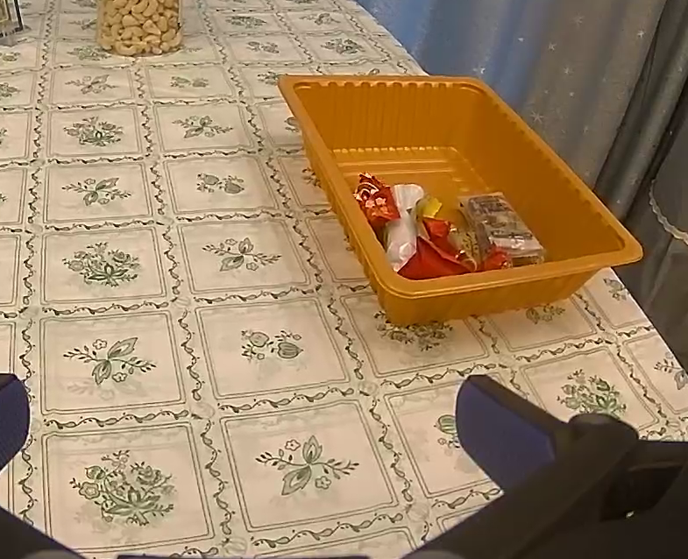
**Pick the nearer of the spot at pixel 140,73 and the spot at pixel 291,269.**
the spot at pixel 291,269

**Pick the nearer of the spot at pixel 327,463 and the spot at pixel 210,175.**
the spot at pixel 327,463

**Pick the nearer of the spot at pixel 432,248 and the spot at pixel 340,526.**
the spot at pixel 340,526

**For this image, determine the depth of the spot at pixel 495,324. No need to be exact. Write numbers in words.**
forty-six centimetres

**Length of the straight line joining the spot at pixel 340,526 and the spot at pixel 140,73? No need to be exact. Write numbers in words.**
fifty-one centimetres

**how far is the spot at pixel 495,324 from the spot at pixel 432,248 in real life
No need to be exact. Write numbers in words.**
seven centimetres

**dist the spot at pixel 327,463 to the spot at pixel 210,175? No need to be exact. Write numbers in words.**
twenty-eight centimetres

